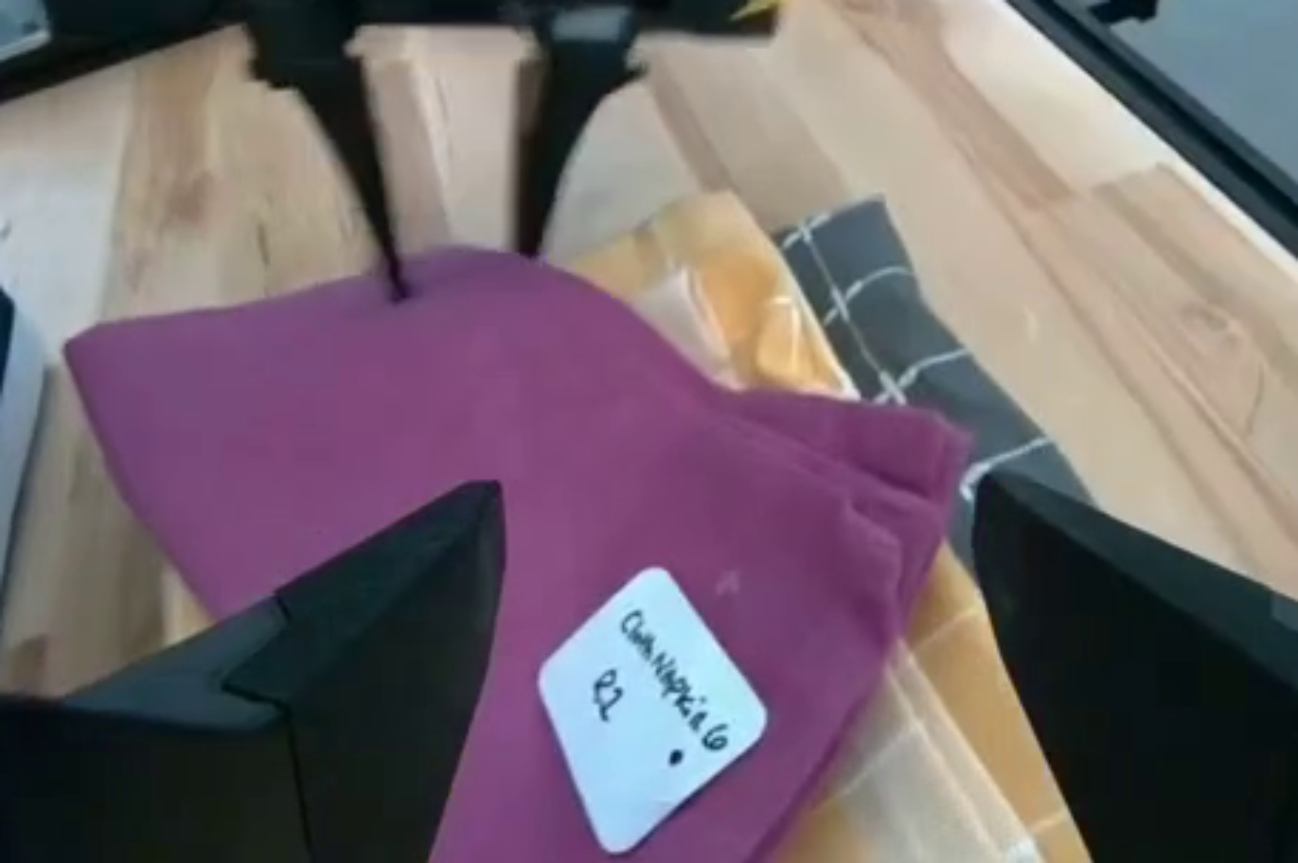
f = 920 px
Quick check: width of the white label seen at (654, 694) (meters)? I'd estimate 0.040 meters.
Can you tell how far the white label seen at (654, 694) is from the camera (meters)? It's about 0.196 meters away.
